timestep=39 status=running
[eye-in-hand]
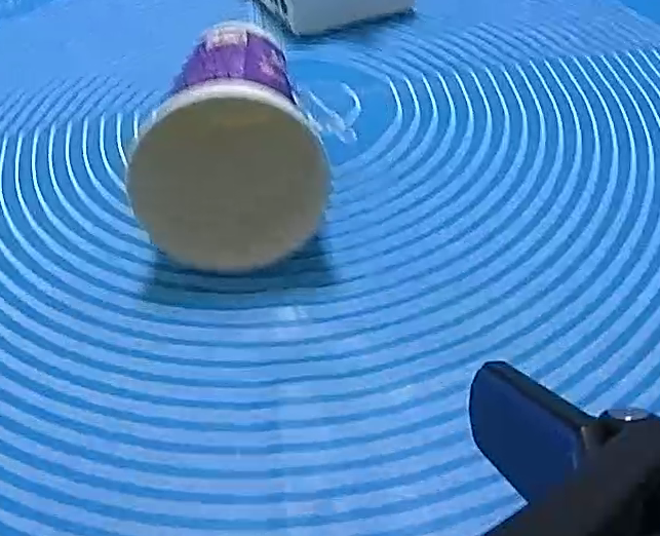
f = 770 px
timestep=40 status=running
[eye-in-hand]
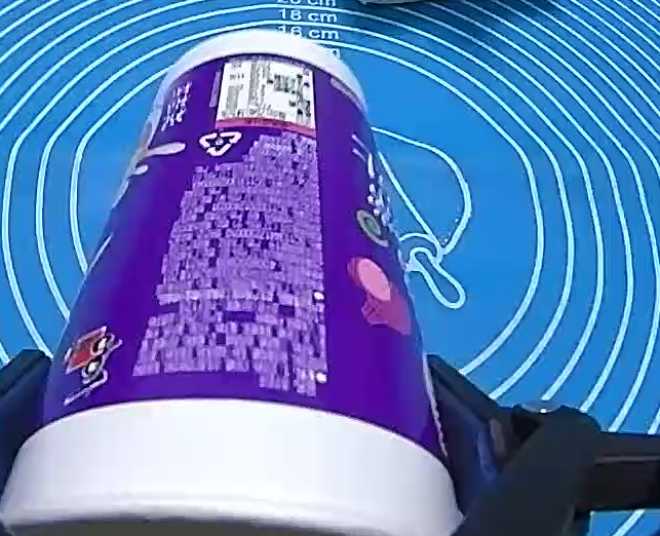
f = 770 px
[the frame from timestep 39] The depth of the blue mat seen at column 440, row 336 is 11.4 inches.
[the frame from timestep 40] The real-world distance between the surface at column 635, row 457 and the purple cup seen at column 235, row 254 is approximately 2.6 inches.
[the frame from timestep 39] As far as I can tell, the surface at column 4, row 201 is 14.5 inches from the camera.
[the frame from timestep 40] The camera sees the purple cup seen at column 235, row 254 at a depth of 4.7 inches.
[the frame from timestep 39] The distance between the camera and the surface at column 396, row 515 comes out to 9.2 inches.
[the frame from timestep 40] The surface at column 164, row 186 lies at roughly 5.4 inches from the camera.
